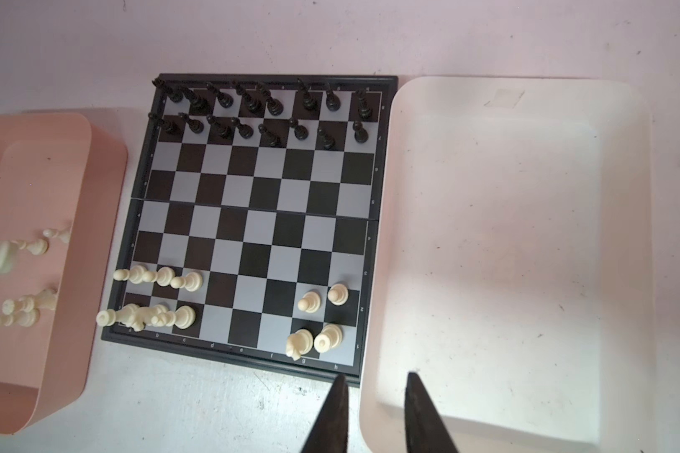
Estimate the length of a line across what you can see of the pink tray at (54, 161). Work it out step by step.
True span ≈ 26.5 cm
Edge pixels: (56, 113), (56, 410)
Apparent span = 410 − 113 = 297 px
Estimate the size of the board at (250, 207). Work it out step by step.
True span ≈ 24.8 cm
Edge pixels: (229, 363), (269, 75)
Apparent span = √((269 − 229)² + (363 − 75)²) = 291 px
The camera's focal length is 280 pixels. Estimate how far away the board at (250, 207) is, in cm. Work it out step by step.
Depth = focal length × true span / apparent span = 280 × 24.8 / 291 = 23.9 cm
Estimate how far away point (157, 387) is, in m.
0.265
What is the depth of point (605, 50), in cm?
25.3
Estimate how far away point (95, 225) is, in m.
0.277
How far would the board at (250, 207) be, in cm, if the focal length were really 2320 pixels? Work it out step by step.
Depth = focal length × true span / apparent span = 2320 × 24.8 / 291 = 197.7 cm
